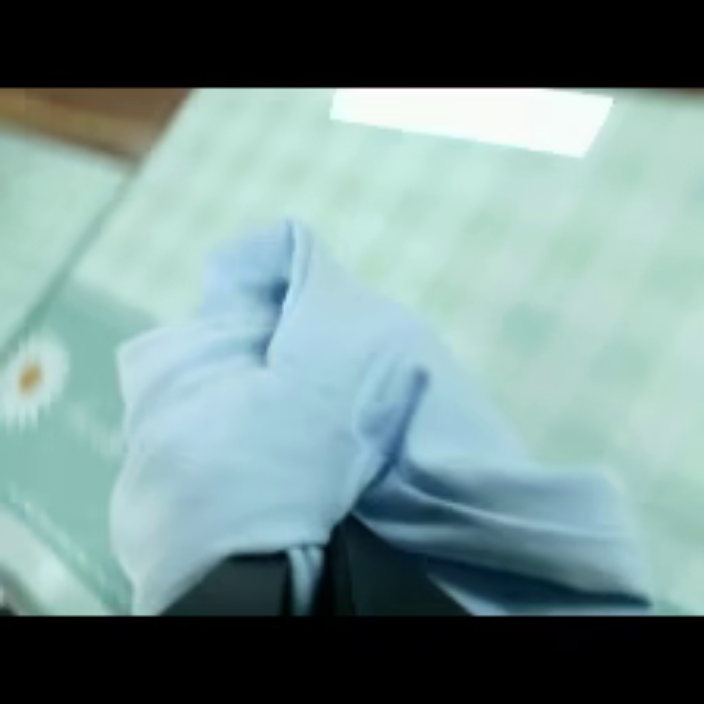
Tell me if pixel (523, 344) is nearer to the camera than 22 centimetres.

Nope

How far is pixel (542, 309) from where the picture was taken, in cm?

55.6 centimetres

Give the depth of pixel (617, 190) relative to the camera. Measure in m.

0.568 metres

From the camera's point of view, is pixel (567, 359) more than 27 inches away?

Nope

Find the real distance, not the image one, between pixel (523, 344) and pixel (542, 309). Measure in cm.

3.1 centimetres

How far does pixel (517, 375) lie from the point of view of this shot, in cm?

54.5 centimetres

